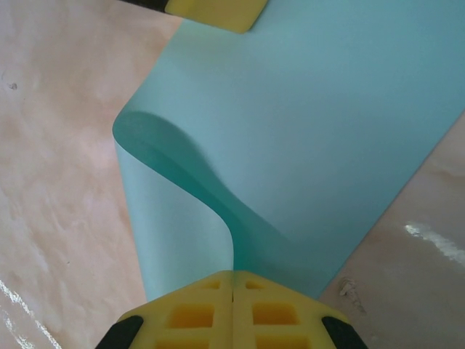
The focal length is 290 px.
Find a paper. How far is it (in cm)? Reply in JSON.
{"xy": [288, 129], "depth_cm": 9.3}
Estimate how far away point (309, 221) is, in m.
0.092
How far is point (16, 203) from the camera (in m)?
0.147
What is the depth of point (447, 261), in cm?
8.1
